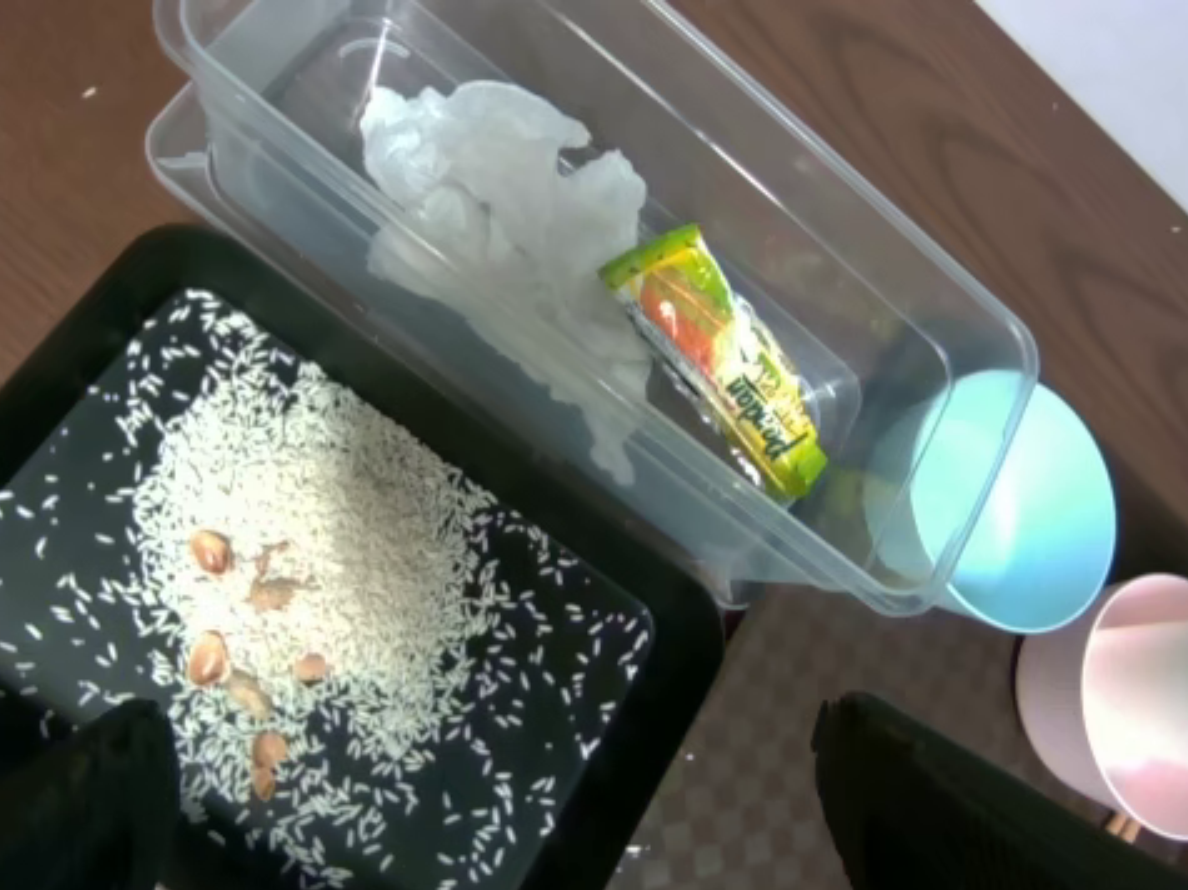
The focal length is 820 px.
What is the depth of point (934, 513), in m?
0.305
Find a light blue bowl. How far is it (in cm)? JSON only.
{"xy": [1039, 551], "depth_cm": 39.7}
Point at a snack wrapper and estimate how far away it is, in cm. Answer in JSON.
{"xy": [699, 326], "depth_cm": 36.1}
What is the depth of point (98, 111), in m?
0.325
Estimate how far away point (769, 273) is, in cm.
36.7
